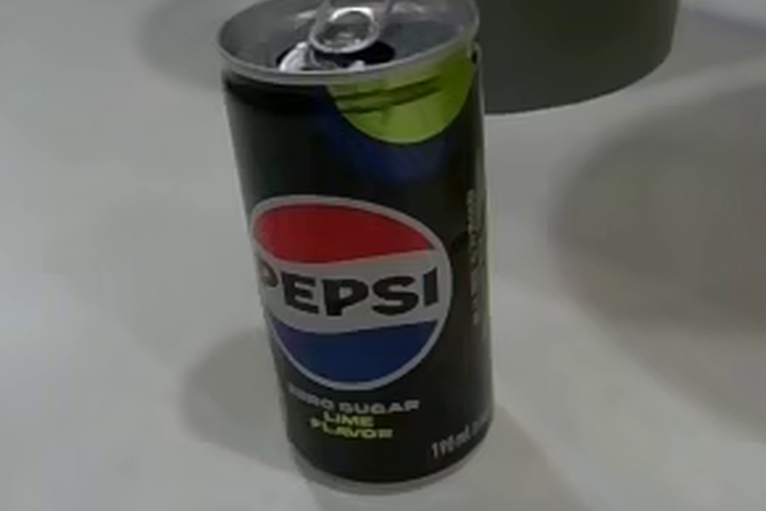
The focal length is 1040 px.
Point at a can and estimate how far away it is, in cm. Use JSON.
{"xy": [356, 143], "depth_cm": 19.0}
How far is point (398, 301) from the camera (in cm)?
20.9
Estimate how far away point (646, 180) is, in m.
0.350
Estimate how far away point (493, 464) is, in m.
0.244
